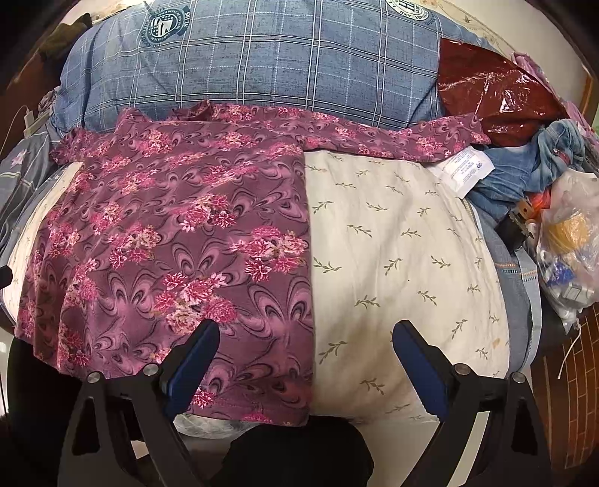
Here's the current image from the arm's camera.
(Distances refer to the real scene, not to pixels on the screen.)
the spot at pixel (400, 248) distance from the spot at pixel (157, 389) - 9.5 inches.
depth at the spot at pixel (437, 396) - 2.4 inches.
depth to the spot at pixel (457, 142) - 12.8 inches.
